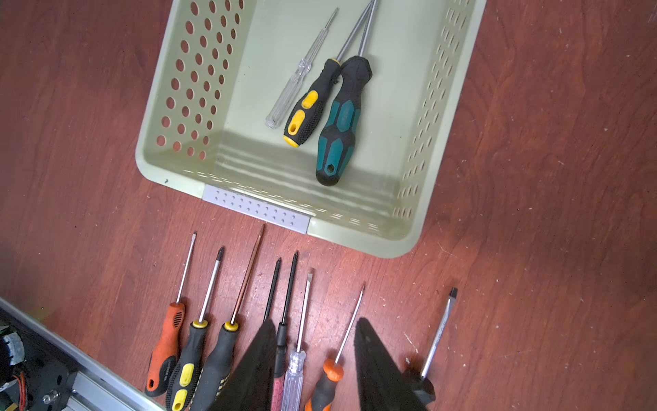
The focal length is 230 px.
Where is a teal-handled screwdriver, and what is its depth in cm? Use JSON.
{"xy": [336, 144], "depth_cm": 19.8}
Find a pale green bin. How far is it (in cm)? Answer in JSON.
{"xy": [210, 151], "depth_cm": 24.5}
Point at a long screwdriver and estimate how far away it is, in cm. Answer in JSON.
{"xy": [185, 373], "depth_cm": 22.8}
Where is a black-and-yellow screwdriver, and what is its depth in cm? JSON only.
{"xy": [309, 107], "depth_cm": 21.3}
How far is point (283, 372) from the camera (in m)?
0.220
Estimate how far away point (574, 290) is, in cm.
18.9
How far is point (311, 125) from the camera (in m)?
0.217
